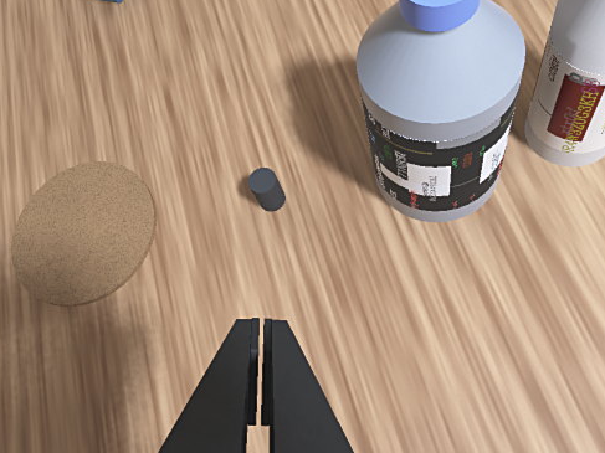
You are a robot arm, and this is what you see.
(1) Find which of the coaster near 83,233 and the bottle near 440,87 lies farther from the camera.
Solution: Farther: the coaster
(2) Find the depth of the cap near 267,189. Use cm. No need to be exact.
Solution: It's roughly 34 cm from the lens.
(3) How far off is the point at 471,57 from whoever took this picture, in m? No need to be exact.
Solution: Somewhere near 0.23 m.
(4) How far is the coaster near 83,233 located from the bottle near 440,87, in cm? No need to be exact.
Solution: 24 cm or so.
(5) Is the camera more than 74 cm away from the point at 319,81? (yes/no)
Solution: no
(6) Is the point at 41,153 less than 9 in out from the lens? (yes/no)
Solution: no
